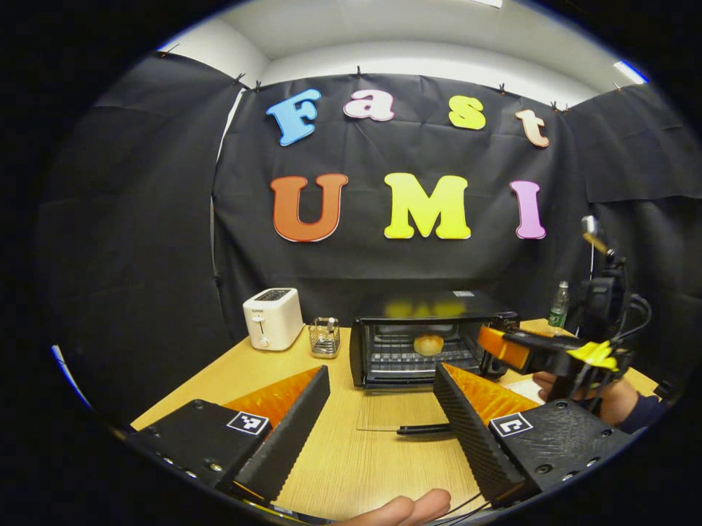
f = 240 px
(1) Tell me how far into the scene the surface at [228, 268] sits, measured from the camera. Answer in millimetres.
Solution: approx. 865 millimetres
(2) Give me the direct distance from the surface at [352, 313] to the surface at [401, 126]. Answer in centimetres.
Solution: approx. 85.2 centimetres
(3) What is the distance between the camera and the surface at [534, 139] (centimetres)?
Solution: approx. 68.8 centimetres
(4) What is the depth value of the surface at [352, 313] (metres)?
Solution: approx. 0.822 metres
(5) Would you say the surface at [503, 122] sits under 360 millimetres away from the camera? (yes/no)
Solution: no
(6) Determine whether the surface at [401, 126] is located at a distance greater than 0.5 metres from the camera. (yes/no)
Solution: yes
